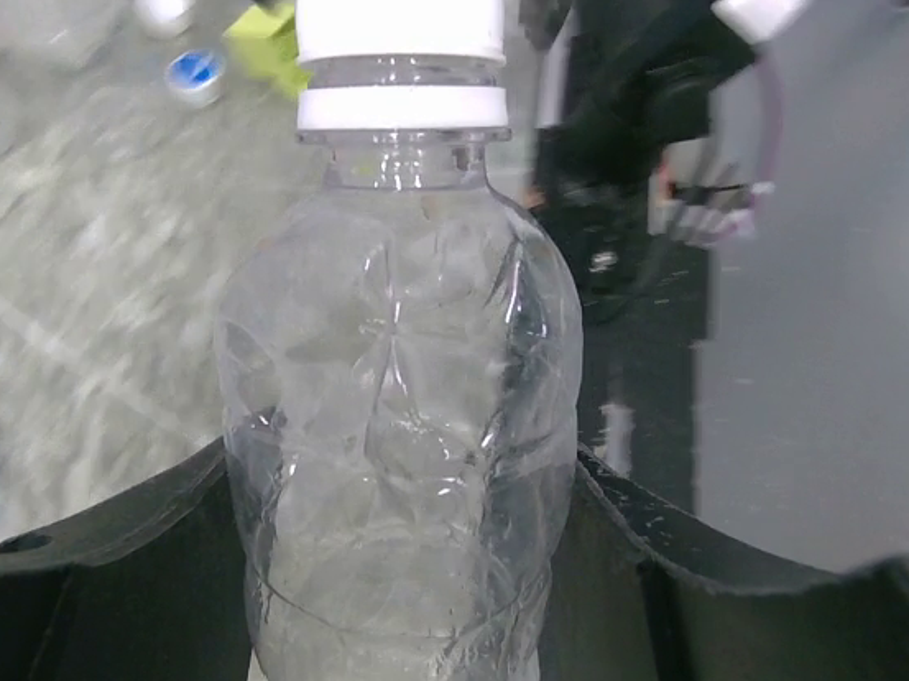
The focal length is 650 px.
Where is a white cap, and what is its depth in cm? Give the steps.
Position in the image: (196, 73)
Edges: (167, 72), (221, 81)
Apparent size = sqrt((221 - 167)^2 + (81 - 72)^2) = 55 px
Real size: about 3.4 cm
Depth = focal length * real size / apparent size = 650 * 3.4 / 55 = 40.2 cm
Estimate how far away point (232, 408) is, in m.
0.101
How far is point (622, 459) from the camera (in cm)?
36.1
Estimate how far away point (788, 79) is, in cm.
48.8
